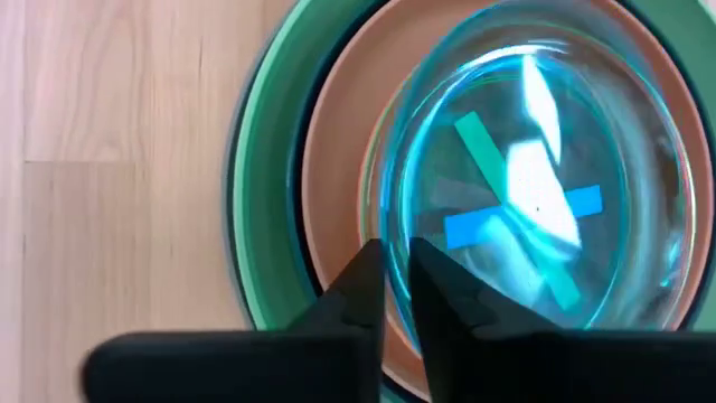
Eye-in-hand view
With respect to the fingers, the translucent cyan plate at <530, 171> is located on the right.
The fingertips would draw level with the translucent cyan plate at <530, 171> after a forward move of 5.3 cm.
